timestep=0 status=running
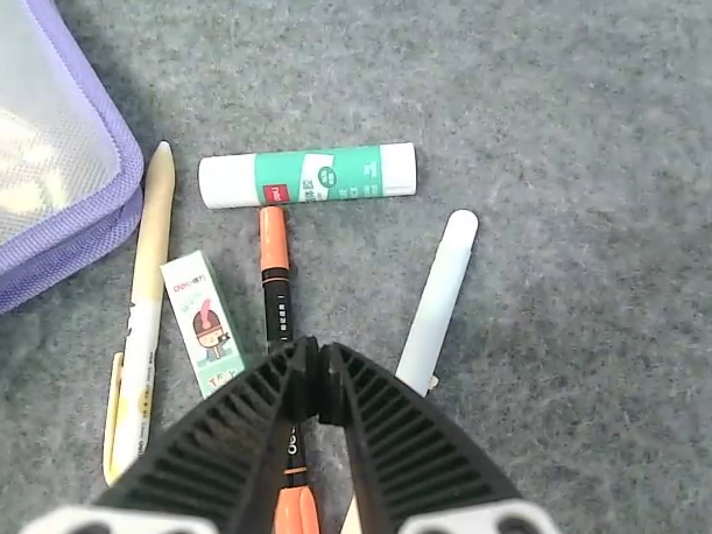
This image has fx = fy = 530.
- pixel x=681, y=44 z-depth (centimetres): 21.9
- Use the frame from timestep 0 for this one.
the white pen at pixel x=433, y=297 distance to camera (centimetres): 18.7
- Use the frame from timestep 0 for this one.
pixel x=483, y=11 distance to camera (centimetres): 23.3
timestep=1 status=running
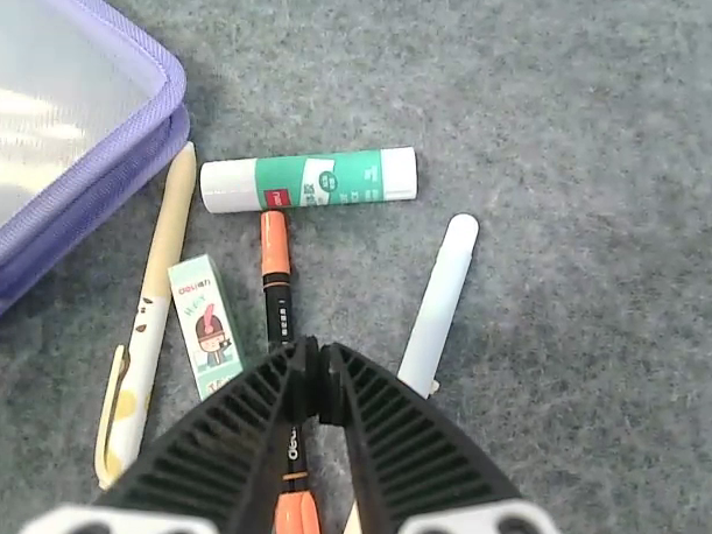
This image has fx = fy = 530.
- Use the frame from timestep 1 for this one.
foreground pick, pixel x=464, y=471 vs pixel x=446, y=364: pixel x=464, y=471
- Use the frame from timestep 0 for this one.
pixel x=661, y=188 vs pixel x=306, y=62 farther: pixel x=306, y=62
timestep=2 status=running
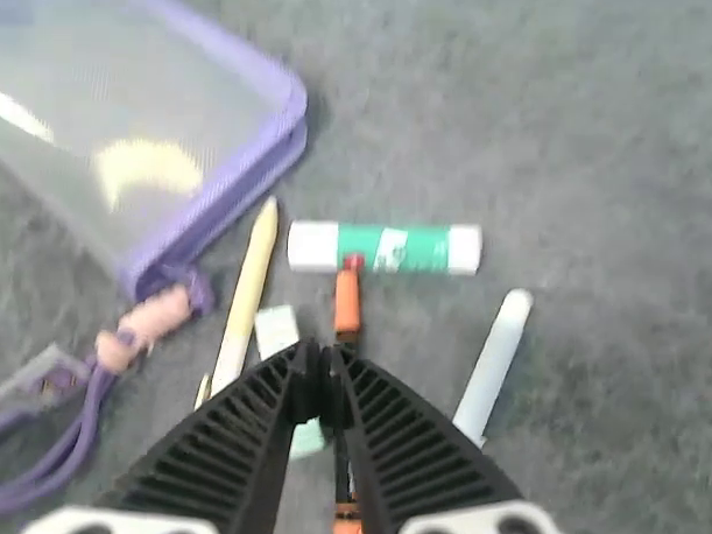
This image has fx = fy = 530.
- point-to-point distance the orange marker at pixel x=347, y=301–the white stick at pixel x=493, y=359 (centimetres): 6.4
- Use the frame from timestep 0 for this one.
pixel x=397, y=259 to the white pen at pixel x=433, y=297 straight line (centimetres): 2.3
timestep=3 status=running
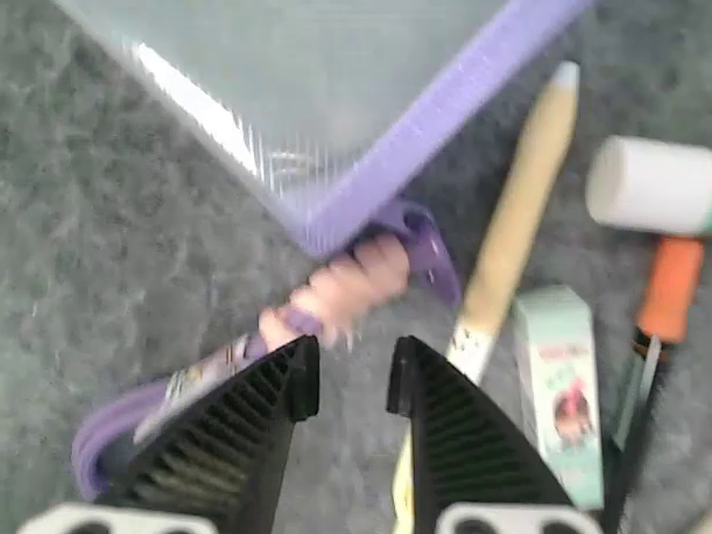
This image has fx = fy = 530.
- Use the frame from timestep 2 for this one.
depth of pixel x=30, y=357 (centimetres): 23.9
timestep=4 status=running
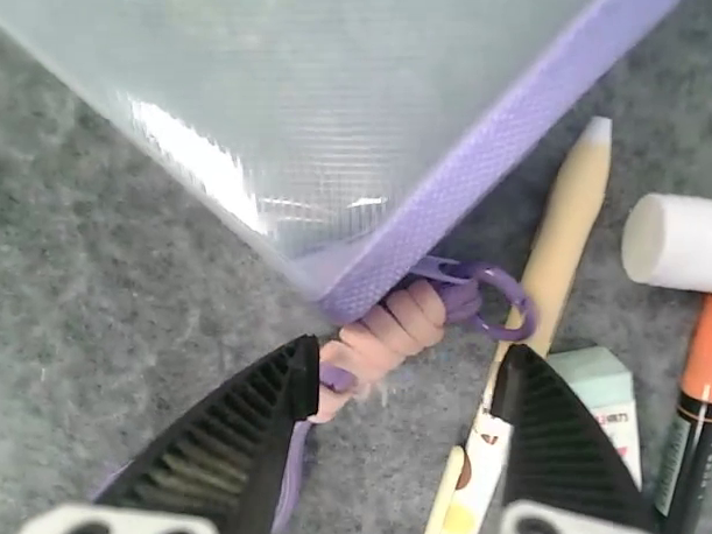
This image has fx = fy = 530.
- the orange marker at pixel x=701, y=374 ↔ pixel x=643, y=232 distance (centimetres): 4.0
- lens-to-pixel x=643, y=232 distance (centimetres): 12.3
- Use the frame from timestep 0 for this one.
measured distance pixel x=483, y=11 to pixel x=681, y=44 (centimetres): 8.2
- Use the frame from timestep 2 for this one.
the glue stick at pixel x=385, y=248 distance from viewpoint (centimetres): 22.4
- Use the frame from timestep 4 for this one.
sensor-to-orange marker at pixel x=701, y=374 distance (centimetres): 13.1
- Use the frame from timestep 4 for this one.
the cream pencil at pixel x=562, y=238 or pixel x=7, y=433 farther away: pixel x=7, y=433
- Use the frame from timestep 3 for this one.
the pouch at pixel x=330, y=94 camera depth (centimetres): 13.9
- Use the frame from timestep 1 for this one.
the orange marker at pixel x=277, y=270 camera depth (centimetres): 19.4
